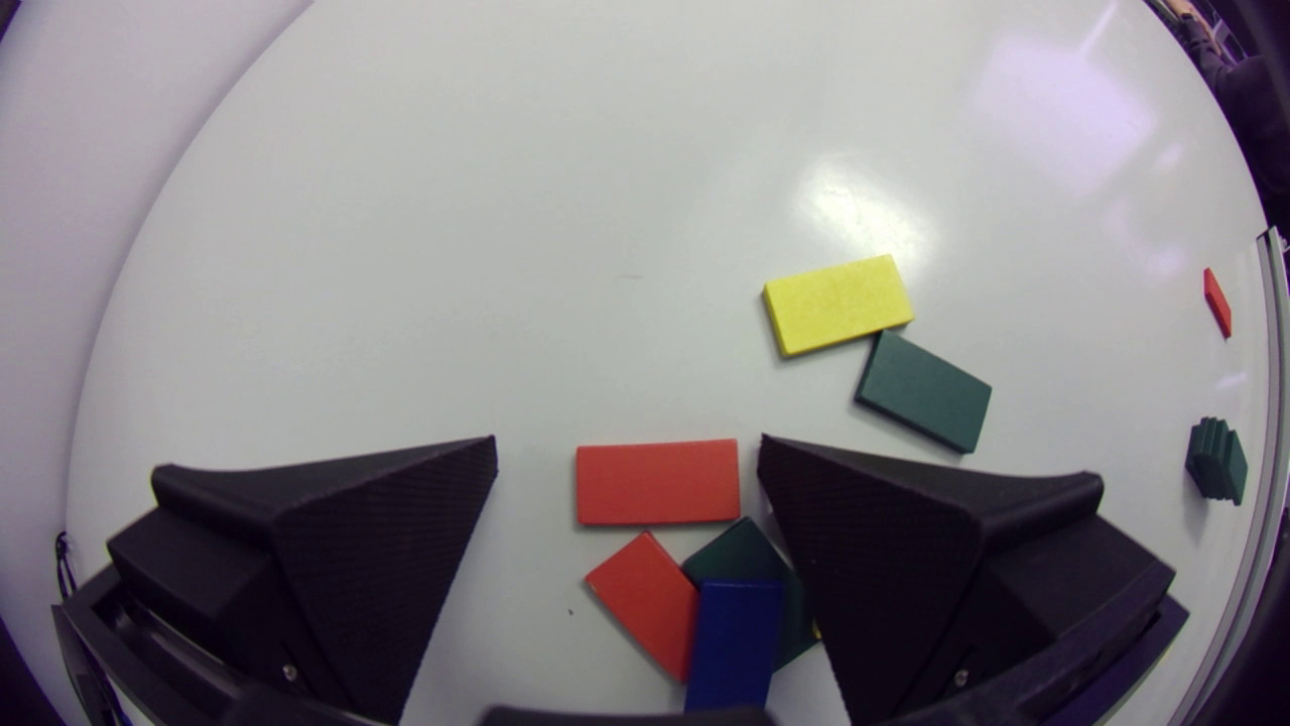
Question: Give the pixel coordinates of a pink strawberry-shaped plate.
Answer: not found

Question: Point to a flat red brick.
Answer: (658, 482)

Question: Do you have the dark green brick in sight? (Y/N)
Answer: Y

